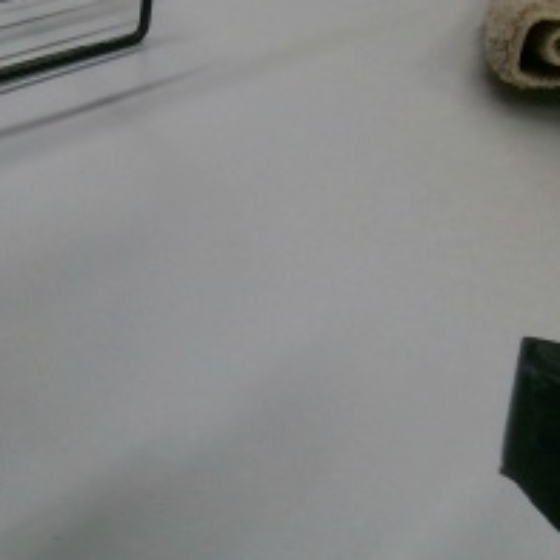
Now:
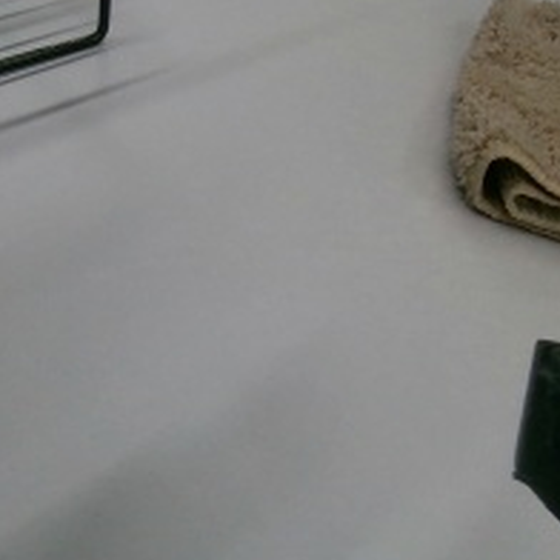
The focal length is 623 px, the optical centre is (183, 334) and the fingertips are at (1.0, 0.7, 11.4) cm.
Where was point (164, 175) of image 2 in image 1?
[206, 169]
